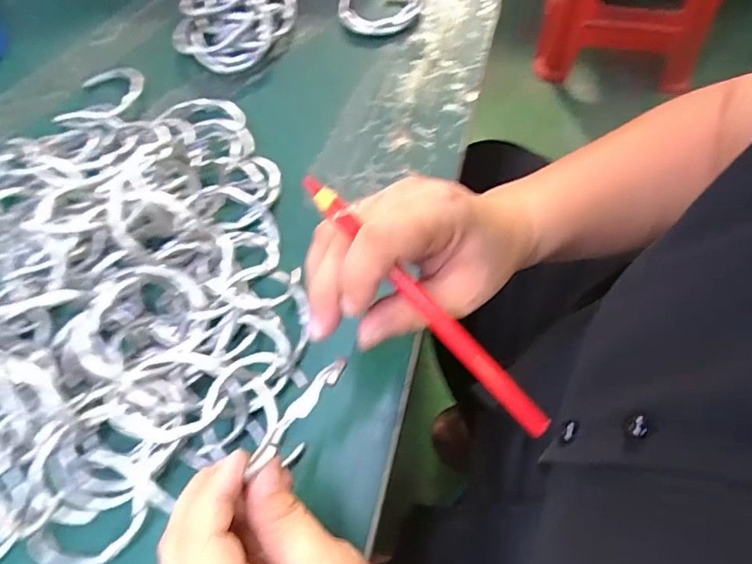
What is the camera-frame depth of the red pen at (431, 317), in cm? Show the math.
Edges: (303, 177), (545, 432)
True size parallel to the image plane ~ 16.3 cm
Size in pixels = sqrt((545 - 303)**2 + (432 - 177)**2) = 352 px
Focal length ~ 520 px
Depth = focal length * true size / size in pixels = 520 * 16.3 / 352 = 24.1 cm
